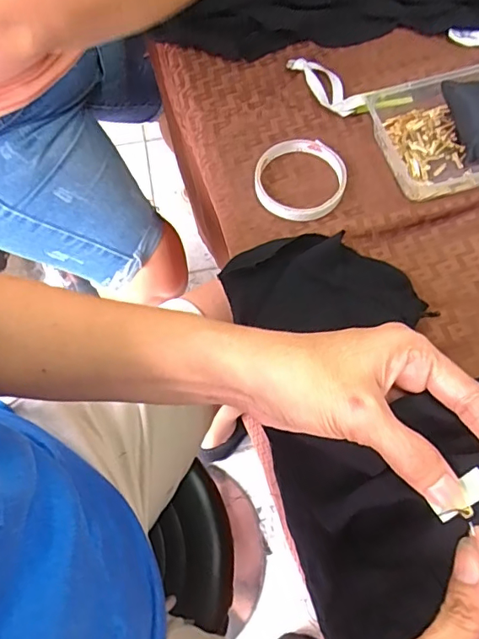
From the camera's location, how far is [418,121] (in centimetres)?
49.7

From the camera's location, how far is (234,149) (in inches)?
19.20

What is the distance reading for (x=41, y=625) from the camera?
27.3cm

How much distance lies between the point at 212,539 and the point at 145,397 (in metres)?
0.309

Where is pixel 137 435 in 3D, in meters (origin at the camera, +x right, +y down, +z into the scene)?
(-0.103, 0.117, 0.503)

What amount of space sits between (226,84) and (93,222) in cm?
25.9

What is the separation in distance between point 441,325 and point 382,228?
4.03 inches

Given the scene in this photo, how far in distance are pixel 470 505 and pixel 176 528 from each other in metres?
0.391

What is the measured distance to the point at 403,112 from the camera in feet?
1.643

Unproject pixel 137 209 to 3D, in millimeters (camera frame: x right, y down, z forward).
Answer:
(-143, -155, 704)

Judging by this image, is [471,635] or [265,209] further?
[265,209]

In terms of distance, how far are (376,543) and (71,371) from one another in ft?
0.687

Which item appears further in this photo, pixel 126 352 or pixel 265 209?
pixel 265 209

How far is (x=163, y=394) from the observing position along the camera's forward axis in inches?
11.43

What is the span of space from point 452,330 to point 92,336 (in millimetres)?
298

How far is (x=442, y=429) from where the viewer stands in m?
0.253

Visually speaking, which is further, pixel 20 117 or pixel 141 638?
pixel 20 117

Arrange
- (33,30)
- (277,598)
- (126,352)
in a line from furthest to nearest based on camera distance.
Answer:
(277,598)
(33,30)
(126,352)

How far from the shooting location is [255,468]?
1.014 meters

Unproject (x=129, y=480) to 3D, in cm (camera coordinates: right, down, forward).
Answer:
(-10.7, 15.7, 48.7)

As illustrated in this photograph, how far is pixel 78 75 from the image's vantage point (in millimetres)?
665

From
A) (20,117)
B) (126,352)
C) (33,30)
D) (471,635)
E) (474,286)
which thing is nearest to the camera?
(471,635)

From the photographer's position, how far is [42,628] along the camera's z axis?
272 mm
